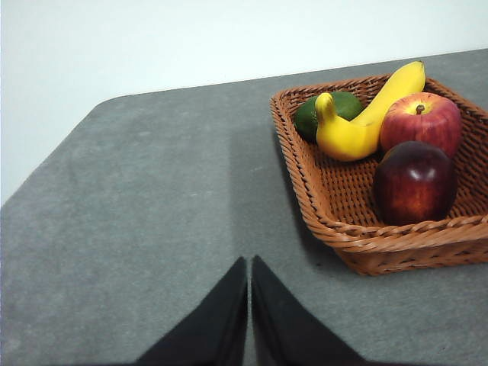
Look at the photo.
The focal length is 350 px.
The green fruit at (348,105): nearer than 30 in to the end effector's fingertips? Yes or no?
Yes
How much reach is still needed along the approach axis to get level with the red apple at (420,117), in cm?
The red apple at (420,117): 20.2 cm.
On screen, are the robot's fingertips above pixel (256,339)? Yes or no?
Yes.
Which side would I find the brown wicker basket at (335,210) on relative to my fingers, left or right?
Right, as far as I can tell.
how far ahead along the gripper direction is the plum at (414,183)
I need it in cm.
Still 13.0 cm.
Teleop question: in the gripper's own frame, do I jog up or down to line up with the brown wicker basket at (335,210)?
Shift down.
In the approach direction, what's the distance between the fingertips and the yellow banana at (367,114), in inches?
Around 10.4 in to go.
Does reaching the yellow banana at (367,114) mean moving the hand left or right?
The answer is right.
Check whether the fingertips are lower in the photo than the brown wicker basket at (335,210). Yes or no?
Yes.
